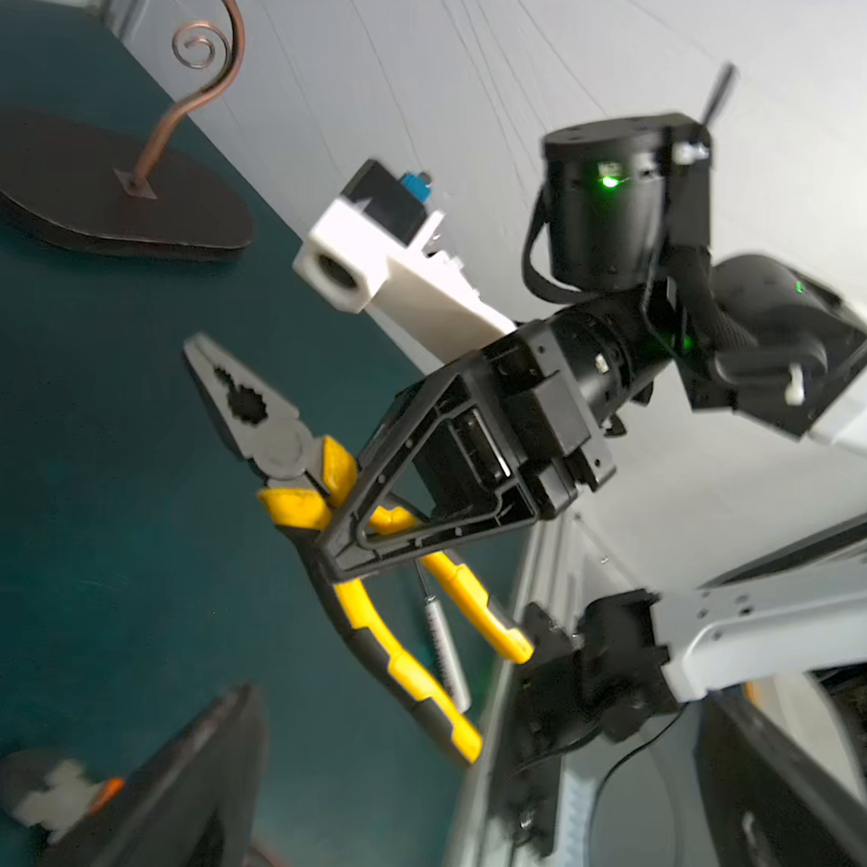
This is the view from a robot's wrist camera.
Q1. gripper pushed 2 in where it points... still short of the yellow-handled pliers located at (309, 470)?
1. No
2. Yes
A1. 2

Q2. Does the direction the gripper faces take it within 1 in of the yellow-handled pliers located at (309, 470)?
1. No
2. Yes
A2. 1

